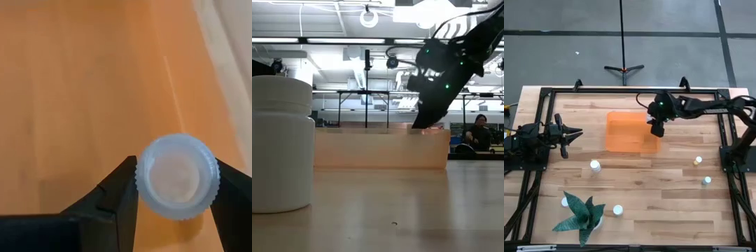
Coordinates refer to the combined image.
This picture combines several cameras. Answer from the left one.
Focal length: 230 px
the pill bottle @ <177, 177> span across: 3.1 centimetres
